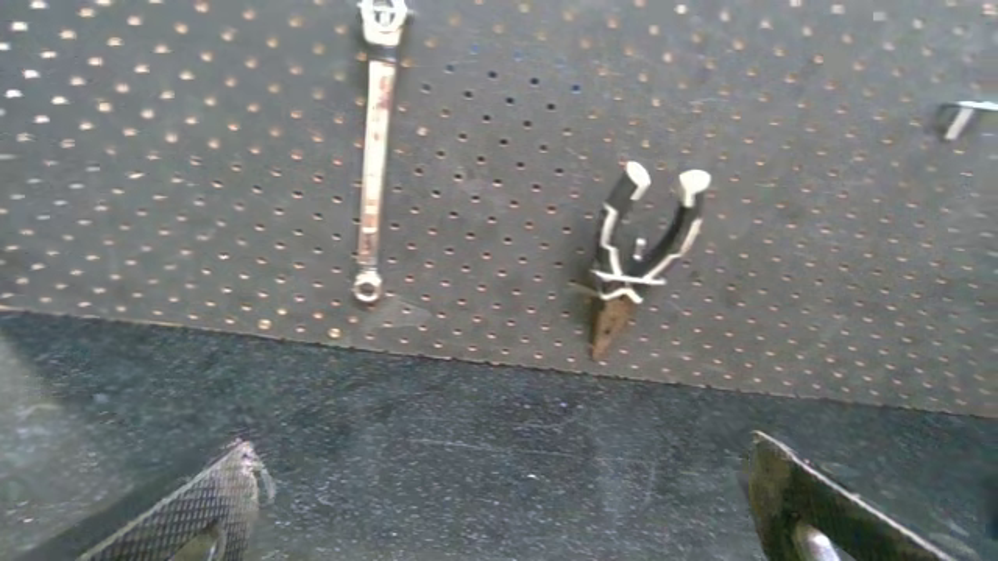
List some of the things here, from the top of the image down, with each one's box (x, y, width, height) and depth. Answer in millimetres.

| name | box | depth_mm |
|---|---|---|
| silver wrench | [352, 0, 57, 304] | 335 |
| black pegboard | [0, 0, 998, 416] | 338 |
| black handled pliers | [591, 161, 120, 199] | 341 |

